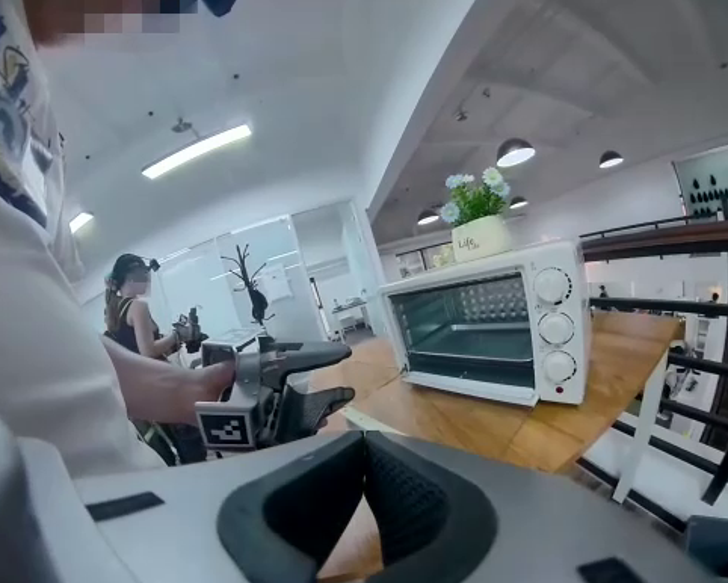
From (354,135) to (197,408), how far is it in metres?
3.549

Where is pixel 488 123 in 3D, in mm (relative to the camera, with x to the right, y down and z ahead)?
(1912, -2697, 2930)

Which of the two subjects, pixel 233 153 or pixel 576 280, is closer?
pixel 576 280

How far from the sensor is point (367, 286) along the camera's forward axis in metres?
3.703

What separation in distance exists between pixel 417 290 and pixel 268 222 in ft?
10.304

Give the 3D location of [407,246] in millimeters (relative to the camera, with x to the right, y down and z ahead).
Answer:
(1073, -1129, 5650)

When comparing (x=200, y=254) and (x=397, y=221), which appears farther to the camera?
(x=397, y=221)

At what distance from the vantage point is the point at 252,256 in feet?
10.068

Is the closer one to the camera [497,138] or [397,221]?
[497,138]

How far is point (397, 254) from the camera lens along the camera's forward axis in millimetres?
5605

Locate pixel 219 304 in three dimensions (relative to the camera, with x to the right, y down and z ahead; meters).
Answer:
(-2.094, 0.148, 2.994)

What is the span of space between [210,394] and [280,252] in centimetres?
319.5

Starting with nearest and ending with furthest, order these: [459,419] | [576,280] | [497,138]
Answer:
[576,280], [459,419], [497,138]

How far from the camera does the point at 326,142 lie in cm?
304.9

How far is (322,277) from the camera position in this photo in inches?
164.21

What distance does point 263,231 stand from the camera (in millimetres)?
3106

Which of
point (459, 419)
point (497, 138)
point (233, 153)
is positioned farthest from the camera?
point (497, 138)

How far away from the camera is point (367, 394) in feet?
1.911

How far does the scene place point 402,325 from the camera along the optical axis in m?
0.583

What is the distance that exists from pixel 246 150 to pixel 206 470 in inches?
148.32

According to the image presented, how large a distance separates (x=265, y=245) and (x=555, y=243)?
3354mm

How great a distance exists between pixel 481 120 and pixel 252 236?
12.481 feet

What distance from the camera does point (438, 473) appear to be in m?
0.060
